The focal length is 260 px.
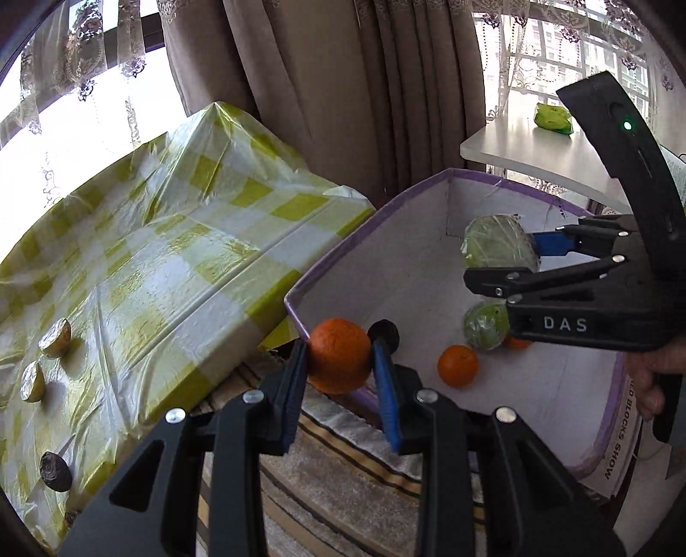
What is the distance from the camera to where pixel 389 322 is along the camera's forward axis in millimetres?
271

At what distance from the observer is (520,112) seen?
0.670m

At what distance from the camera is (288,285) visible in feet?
0.704

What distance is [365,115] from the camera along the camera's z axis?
72.7 centimetres

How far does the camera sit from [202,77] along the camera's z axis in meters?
0.308

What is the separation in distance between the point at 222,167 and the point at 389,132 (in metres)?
0.610

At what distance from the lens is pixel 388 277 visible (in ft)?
1.032

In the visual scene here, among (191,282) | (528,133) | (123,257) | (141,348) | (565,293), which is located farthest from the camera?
(528,133)

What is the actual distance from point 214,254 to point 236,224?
6.2 cm

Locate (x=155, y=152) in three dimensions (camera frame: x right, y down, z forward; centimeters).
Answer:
(-46.4, -32.2, 47.6)

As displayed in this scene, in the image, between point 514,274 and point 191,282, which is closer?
point 514,274

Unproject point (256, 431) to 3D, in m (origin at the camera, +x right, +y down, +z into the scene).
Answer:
(-0.025, 0.044, 0.066)

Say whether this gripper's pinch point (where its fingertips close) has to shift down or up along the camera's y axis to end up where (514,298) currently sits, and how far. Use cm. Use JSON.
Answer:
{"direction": "up", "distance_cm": 2.7}

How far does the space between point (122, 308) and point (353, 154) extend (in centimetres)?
73.6

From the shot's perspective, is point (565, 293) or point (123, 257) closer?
point (565, 293)

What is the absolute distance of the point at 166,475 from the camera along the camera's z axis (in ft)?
0.131

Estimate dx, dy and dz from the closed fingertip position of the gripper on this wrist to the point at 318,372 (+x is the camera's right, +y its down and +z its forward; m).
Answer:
(-0.010, 0.006, -0.017)

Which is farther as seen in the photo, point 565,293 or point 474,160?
point 474,160

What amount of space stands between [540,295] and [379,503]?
12.0 cm

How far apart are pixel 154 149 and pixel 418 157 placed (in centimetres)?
76.8

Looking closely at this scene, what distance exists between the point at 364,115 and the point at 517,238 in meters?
0.760

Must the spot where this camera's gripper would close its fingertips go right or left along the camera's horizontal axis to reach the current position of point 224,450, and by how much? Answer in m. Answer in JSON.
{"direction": "left", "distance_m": 0.030}

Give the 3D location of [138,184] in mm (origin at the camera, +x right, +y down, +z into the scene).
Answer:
(-479, -229, 452)

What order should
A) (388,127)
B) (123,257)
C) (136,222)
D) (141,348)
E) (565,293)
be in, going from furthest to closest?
1. (388,127)
2. (136,222)
3. (123,257)
4. (141,348)
5. (565,293)

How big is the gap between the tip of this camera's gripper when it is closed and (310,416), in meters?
0.057

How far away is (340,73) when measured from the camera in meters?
0.582

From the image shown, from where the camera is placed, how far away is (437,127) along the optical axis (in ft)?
2.108
